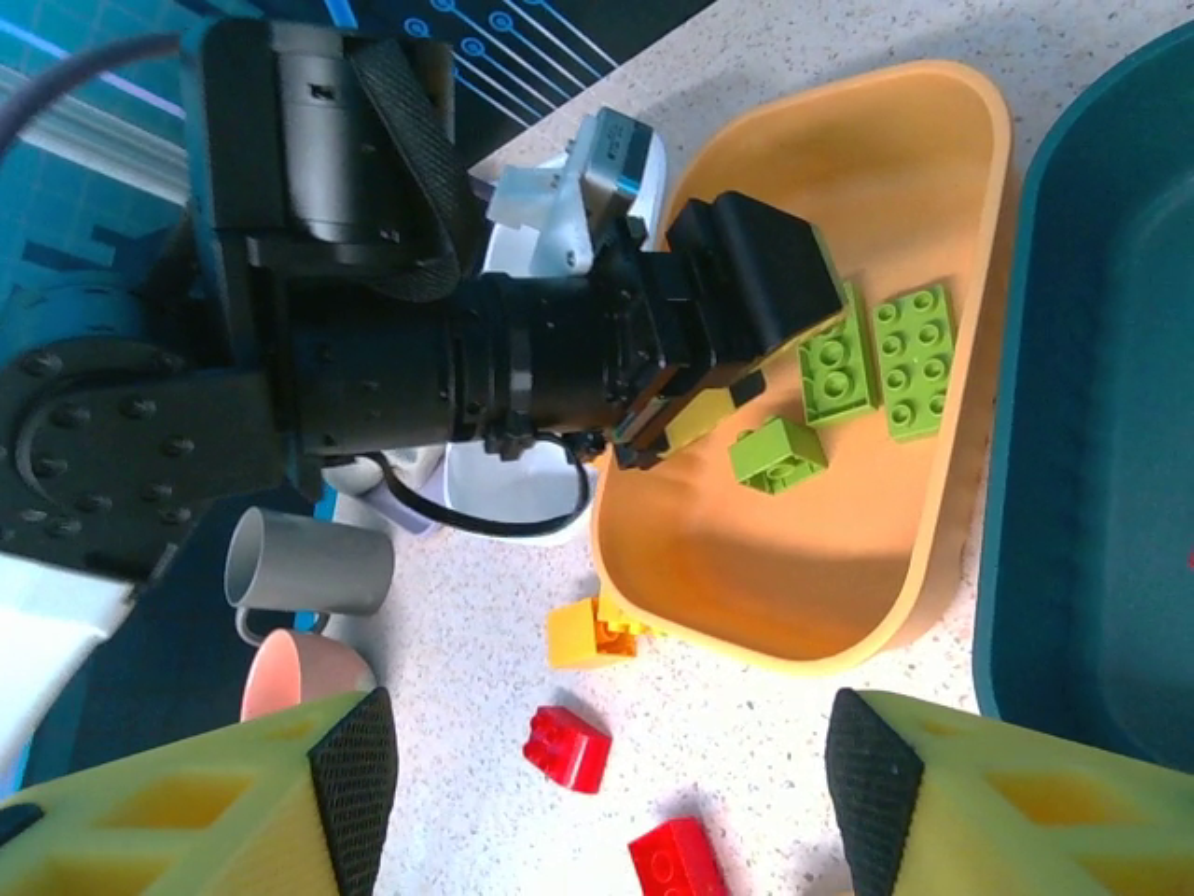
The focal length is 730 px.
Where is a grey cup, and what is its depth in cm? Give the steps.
Position in the image: (308, 560)
Edges: (224, 571), (384, 597)
Apparent size = sqrt((384 - 224)^2 + (597 - 571)^2) = 162 px
True size: about 13.2 cm
Depth = focal length * true size / apparent size = 730 * 13.2 / 162 = 59.5 cm
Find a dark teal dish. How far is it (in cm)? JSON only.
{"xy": [1082, 469], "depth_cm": 25.5}
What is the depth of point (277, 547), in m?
0.569
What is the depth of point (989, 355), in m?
0.254
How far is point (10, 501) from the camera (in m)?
0.171
